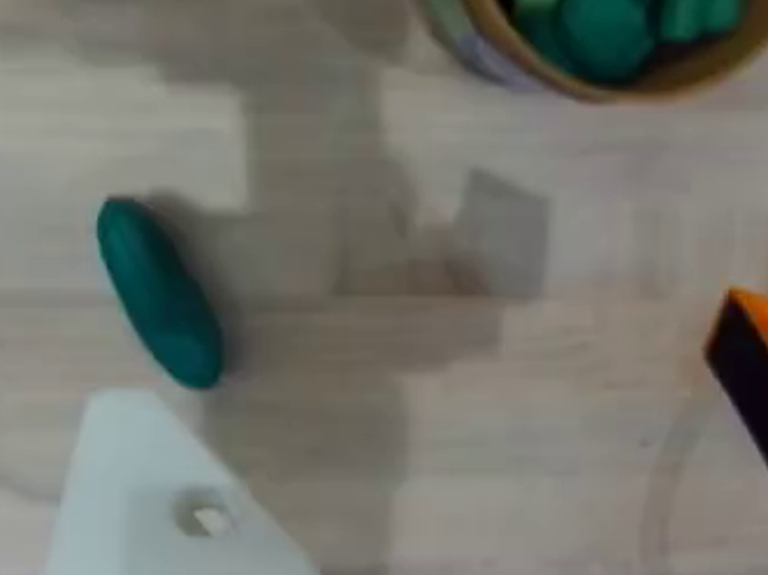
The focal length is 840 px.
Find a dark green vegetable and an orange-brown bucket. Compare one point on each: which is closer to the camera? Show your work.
Dark green vegetable: at (158, 290), depth ≈ 35.9 cm
Orange-brown bucket: at (481, 33), depth ≈ 32.6 cm
Depths: 32.6 < 35.9
Answer: orange-brown bucket
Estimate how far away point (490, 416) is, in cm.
41.5
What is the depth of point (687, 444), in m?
0.432
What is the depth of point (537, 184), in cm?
40.3
